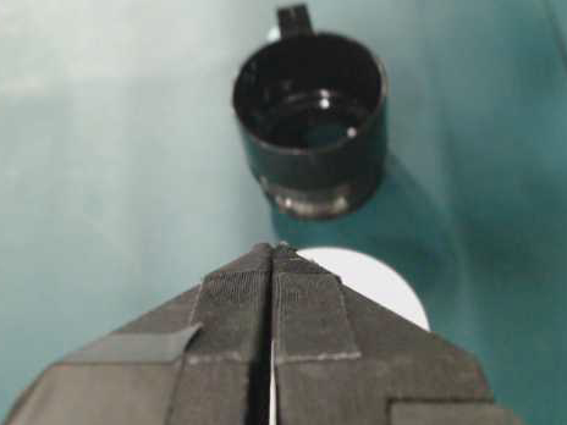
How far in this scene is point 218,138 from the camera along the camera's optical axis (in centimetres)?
43.0

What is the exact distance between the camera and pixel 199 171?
0.42 metres

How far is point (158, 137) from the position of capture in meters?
0.44

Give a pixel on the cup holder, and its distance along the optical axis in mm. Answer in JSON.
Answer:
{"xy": [310, 123], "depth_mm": 419}

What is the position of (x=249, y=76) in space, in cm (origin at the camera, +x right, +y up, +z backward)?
(-1.6, 6.5, -38.0)

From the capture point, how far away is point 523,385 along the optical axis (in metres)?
0.34

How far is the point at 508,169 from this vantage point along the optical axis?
39.4cm

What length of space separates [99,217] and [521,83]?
232mm

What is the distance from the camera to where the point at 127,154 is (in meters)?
0.43

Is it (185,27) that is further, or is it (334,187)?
(185,27)

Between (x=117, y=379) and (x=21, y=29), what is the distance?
1.511 feet

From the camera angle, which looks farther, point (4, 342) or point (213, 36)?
point (213, 36)

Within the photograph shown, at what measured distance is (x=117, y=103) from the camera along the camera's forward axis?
17.88 inches

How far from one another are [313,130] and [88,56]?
0.497ft

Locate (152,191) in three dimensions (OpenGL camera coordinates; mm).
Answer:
(-69, 11, -419)

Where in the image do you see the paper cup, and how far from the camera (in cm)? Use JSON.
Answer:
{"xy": [390, 288], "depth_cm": 30.0}

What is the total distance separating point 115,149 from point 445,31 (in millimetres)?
194

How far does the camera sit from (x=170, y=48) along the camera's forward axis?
0.47 metres
